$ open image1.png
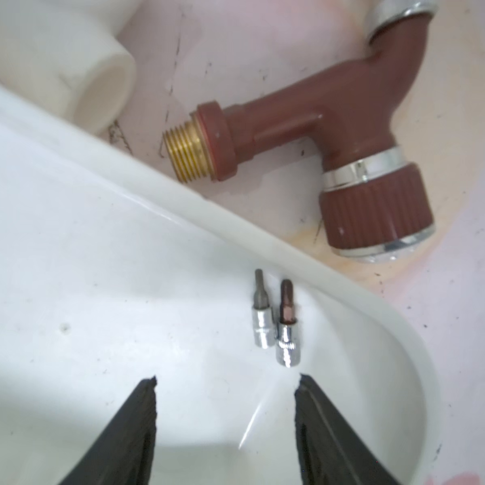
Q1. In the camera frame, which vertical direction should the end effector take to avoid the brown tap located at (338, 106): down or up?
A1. Down

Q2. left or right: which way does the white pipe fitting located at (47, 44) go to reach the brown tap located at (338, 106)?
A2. Right

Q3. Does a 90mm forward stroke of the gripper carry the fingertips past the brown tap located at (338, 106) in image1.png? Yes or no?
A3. Yes

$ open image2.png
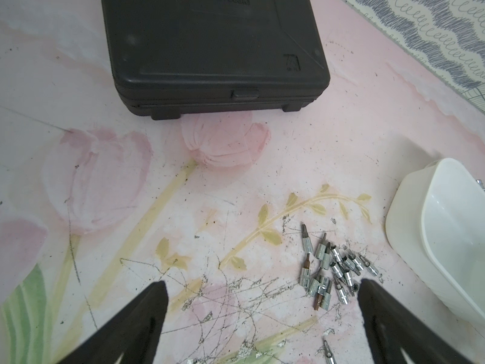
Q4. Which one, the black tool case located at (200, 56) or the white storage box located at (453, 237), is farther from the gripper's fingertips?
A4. The white storage box

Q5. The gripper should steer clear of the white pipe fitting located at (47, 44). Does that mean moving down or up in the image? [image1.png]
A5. Down

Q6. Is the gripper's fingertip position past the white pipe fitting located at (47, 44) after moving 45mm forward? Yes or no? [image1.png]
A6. Yes

